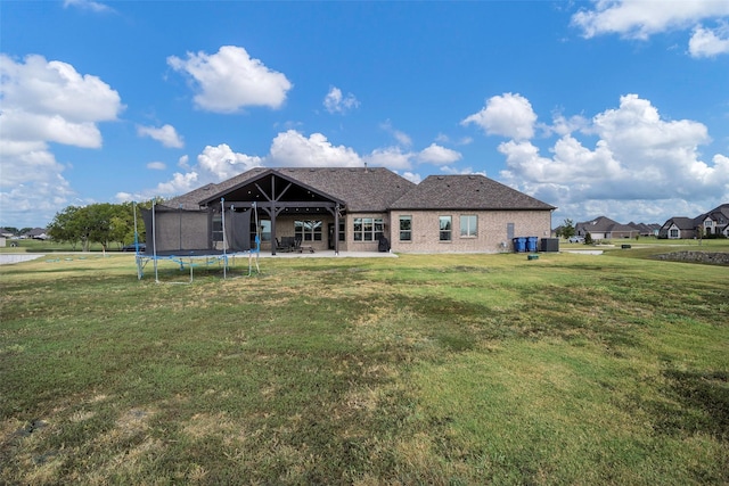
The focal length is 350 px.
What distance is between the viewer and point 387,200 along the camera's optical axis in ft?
83.8

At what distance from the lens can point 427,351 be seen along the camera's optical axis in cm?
445

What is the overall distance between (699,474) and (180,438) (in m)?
3.53

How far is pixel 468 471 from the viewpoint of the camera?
7.38 feet

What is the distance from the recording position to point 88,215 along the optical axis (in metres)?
48.5

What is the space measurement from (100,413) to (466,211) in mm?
22731

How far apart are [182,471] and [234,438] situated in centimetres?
39

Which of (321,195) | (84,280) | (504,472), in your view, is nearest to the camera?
(504,472)

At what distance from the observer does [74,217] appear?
48844 mm

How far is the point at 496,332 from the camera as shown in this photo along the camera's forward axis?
17.2 ft

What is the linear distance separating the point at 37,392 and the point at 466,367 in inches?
170

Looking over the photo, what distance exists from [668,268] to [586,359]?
12.9m

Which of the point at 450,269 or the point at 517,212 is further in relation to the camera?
the point at 517,212

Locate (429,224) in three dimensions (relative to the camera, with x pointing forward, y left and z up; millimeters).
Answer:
(23469, -4363, 1214)

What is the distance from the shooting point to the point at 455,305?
7.11 metres

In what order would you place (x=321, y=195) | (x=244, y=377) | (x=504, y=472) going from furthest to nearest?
(x=321, y=195) > (x=244, y=377) > (x=504, y=472)

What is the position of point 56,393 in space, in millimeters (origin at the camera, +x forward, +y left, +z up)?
(3365, 2943, -1436)

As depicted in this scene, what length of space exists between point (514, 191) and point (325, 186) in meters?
13.8

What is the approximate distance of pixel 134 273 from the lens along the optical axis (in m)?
12.8

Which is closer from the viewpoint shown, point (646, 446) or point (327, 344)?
point (646, 446)

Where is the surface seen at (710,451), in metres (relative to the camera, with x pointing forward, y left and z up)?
(2.46, -2.42, -1.46)

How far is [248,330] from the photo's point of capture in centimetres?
537

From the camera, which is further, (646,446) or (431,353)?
(431,353)
